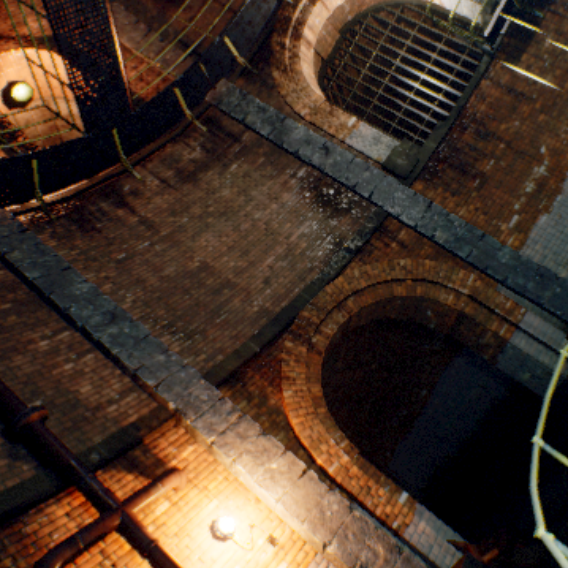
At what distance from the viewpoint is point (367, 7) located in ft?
43.3

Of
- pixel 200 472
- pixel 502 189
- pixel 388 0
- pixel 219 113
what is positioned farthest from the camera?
pixel 388 0

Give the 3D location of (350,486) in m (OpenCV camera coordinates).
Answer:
(0.96, 2.69, 7.14)

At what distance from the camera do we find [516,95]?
934cm

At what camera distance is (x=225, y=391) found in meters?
7.97

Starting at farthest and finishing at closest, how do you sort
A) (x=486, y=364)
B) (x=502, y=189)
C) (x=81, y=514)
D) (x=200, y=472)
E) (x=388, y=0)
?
(x=388, y=0), (x=486, y=364), (x=502, y=189), (x=200, y=472), (x=81, y=514)

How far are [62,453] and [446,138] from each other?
333 inches

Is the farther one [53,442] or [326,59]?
[326,59]

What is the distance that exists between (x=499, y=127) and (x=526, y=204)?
1698 mm

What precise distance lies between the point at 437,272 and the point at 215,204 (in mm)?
4671

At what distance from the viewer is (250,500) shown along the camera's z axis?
679cm

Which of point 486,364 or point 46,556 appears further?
point 486,364

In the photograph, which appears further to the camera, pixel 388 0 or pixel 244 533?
pixel 388 0

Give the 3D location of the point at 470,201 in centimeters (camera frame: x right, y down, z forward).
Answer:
(377, -167, 962)

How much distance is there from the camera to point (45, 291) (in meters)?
8.31

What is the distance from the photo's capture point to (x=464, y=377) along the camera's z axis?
11565 mm

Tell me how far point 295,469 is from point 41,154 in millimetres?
6958

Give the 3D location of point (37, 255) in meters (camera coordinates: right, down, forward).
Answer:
(-3.94, -0.54, 8.86)

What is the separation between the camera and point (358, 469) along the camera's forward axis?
7344mm

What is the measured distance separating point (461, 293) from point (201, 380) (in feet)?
15.8

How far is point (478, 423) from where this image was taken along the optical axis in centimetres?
1243

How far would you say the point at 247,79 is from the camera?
11.7 metres

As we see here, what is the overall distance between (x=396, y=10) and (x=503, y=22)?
5.32m
